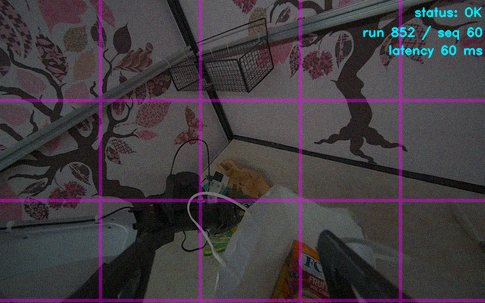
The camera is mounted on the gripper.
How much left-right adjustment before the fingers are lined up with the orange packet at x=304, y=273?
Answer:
Right: 0.151 metres.
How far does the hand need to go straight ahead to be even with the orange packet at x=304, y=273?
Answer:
0.145 metres.
